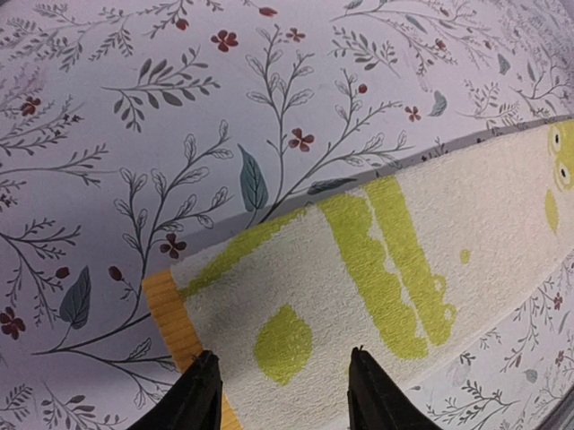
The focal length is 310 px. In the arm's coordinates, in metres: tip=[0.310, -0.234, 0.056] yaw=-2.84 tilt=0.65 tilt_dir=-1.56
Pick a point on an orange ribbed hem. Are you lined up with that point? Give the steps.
Orange ribbed hem: pixel (164, 300)
Spot straight below the gripper: (265, 336)
Error right in the image ~ -0.047 m
Error up in the image ~ 0.017 m
Image right, in the arm's axes = (cos(yaw), sin(yaw)) = (cos(-2.84), sin(-2.84)) = (-0.955, -0.297)
Image up, in the arm's axes = (-sin(yaw), cos(yaw)) = (0.297, -0.955)
Move = error right * image right + error up * image up = -0.047 * (-0.955, -0.297) + 0.017 * (0.297, -0.955) = (0.050, -0.002) m
New position = tip + move = (0.310, -0.234) + (0.050, -0.002) = (0.360, -0.236) m
Length of the move = sqrt(0.050**2 + (-0.002)**2) = 0.050 m
Lined up (within 0.02 m)? 0.050 >= 0.02, so no
